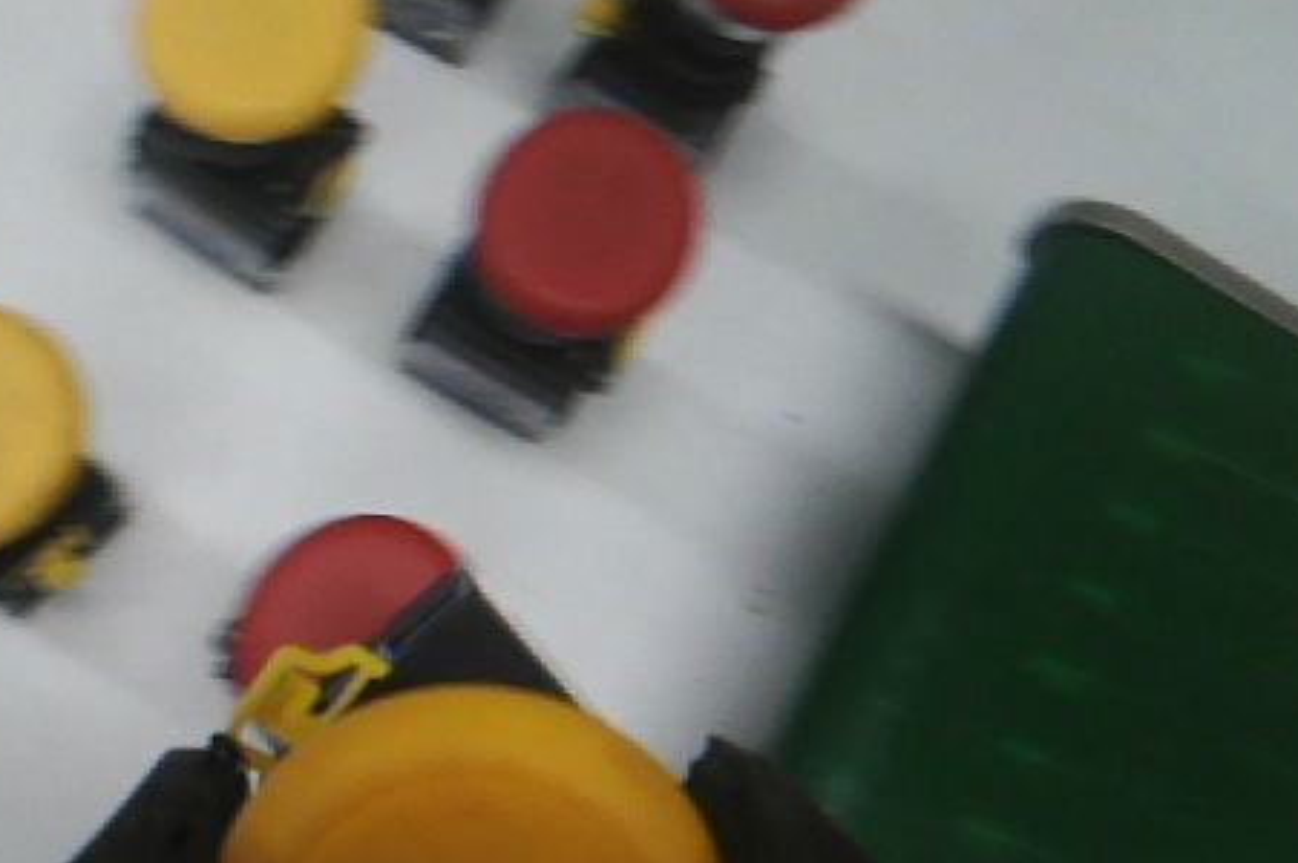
Quick check: width of the red button at [588, 214]? (in centimetres) Round it. Leave out the unit.
3
Report the point-to-point distance between the yellow button at [254, 12] and the red button at [588, 214]. (in centimetres) Round it. Leave out the unit.
6
